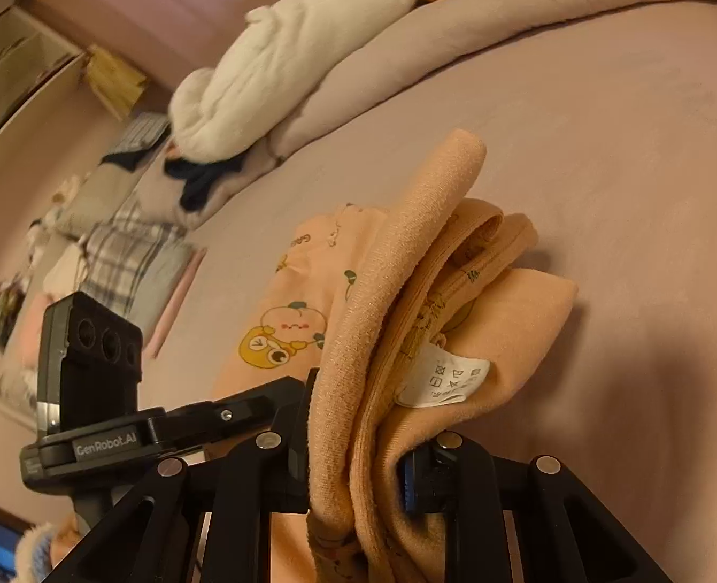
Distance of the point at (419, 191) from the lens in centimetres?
Approx. 7.0cm.
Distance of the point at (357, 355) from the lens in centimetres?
Approx. 6.8cm.
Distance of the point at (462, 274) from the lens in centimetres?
Approx. 9.1cm.
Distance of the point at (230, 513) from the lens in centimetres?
Approx. 5.3cm.
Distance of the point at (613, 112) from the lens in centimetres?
Approx. 14.8cm.
